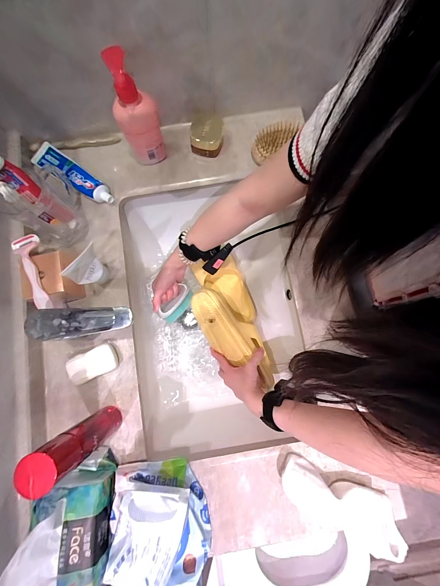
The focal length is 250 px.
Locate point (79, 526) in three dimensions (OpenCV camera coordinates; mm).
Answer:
(-197, 326, 344)

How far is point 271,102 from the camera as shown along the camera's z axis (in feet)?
1.65

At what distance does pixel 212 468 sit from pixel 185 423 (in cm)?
13.1

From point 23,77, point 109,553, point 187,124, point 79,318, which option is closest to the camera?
point 79,318

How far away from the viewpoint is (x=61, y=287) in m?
0.40

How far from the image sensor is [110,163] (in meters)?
0.51

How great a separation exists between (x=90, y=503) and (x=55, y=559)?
6.7cm

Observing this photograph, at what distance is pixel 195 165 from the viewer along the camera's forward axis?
1.682 ft

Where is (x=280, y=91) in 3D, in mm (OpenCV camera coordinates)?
(118, -396, 482)

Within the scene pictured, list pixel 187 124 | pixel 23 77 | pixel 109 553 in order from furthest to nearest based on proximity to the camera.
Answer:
pixel 187 124
pixel 23 77
pixel 109 553

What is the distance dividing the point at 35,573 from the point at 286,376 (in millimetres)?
474

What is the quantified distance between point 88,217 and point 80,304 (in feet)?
0.60

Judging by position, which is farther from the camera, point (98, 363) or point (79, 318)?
point (98, 363)

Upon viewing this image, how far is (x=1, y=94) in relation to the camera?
0.43 meters

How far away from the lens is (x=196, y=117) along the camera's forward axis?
0.51 m

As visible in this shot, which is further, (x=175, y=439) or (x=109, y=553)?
(x=175, y=439)

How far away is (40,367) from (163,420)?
266mm

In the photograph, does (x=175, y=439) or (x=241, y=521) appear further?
(x=175, y=439)

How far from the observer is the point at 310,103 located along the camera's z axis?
52.6 centimetres

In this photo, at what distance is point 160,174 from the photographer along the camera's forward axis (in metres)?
0.51

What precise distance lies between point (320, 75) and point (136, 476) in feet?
2.54

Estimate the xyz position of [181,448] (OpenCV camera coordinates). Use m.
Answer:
(-0.077, 0.306, 0.483)

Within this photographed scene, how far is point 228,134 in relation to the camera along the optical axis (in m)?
0.51
